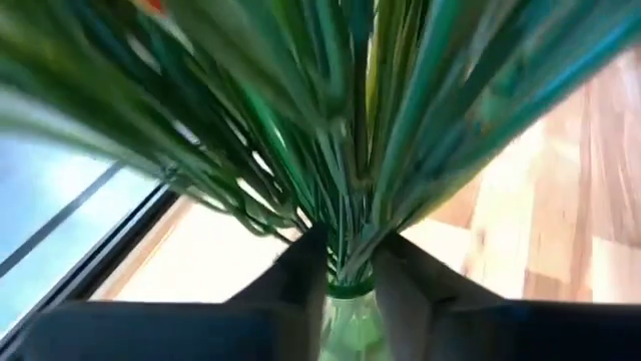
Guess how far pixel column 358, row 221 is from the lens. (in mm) 95 millimetres
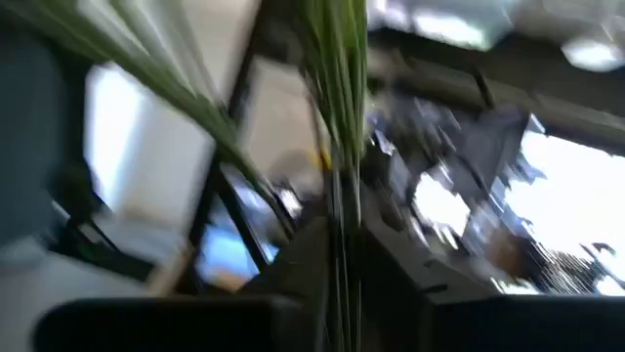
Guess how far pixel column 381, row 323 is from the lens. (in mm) 85 millimetres
